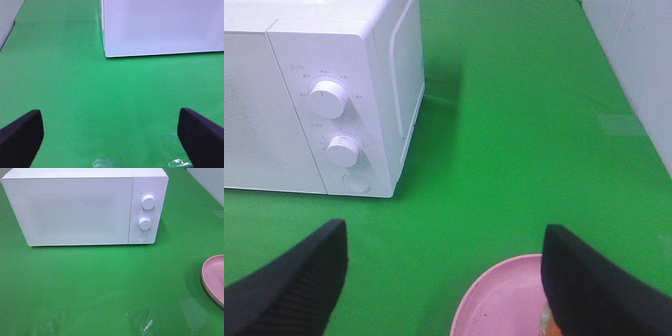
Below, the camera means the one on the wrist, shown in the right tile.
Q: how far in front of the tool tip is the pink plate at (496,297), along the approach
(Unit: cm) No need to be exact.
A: Around 20 centimetres
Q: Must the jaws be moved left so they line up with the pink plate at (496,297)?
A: No
